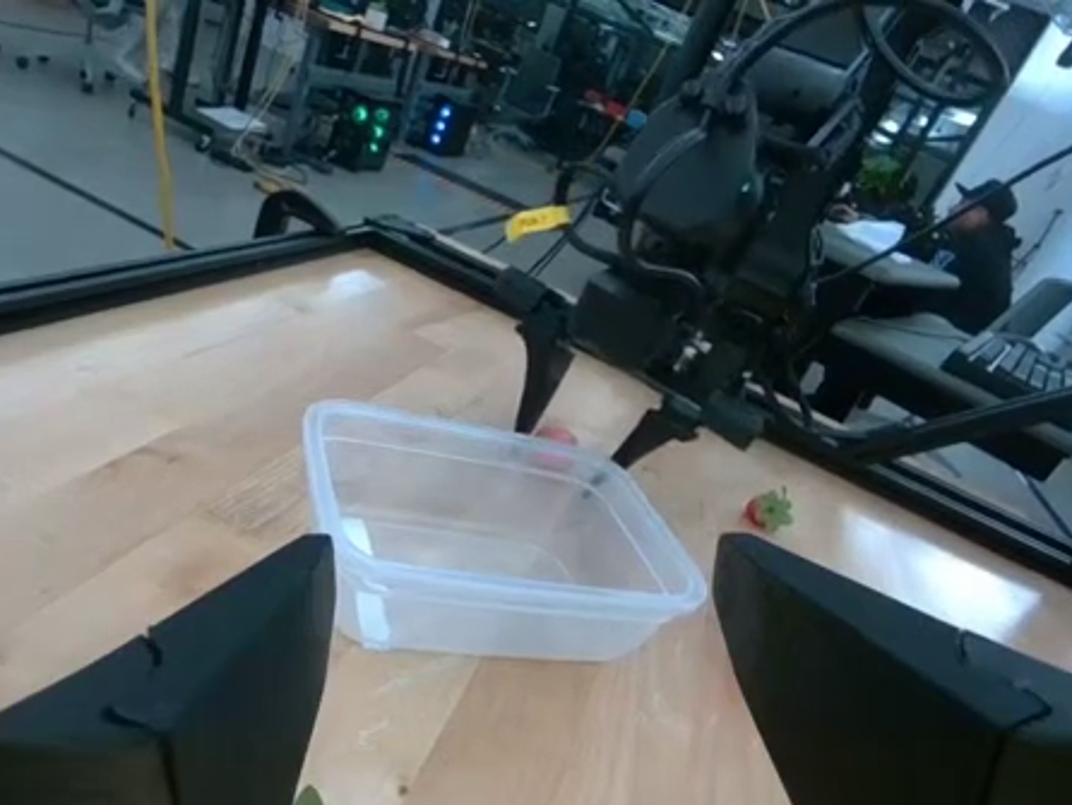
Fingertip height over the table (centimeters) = 16
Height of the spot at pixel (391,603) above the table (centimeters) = 3
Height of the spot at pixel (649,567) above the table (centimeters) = 4
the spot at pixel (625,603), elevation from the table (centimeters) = 5
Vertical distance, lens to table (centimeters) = 23
